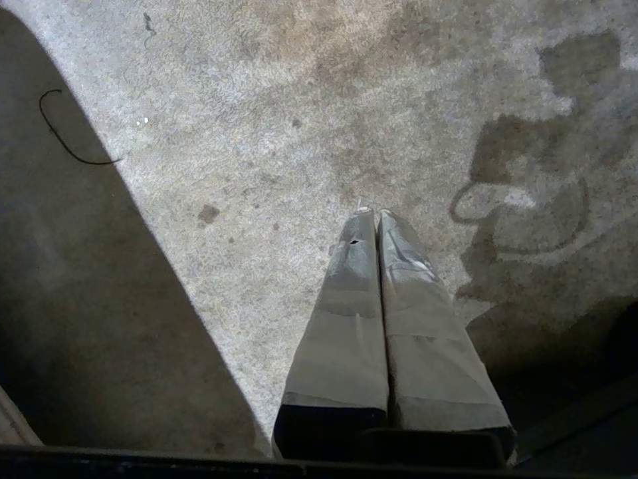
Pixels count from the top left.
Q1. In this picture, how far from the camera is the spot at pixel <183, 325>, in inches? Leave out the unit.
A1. 20.5

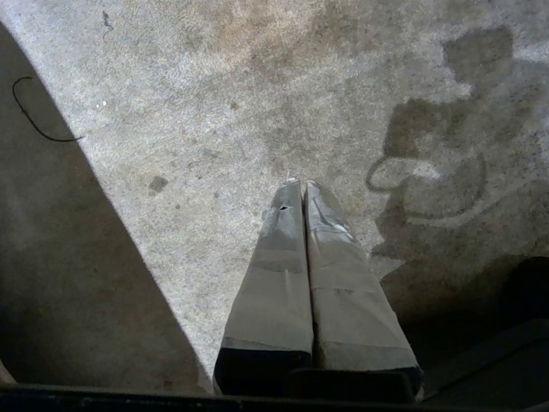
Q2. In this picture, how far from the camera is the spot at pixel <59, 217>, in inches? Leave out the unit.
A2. 19.0

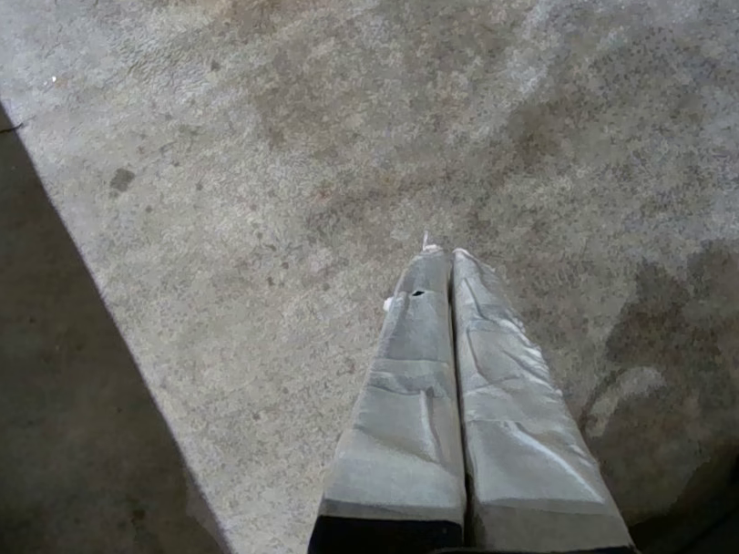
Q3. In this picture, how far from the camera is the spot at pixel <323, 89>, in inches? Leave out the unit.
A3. 21.6

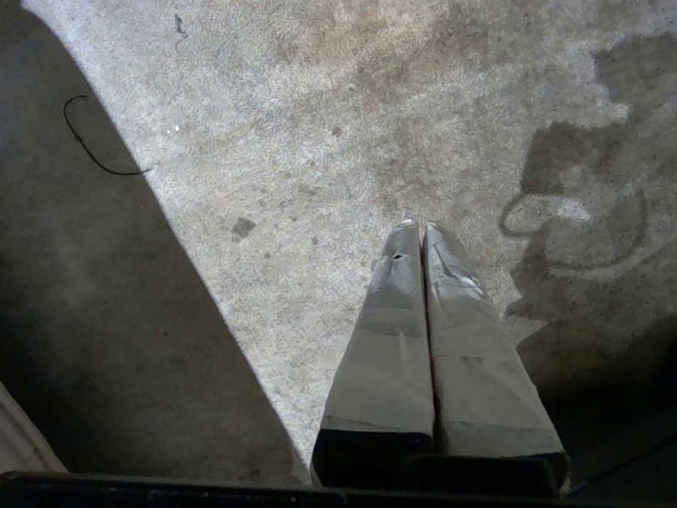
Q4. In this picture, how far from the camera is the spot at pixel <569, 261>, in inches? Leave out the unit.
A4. 17.4

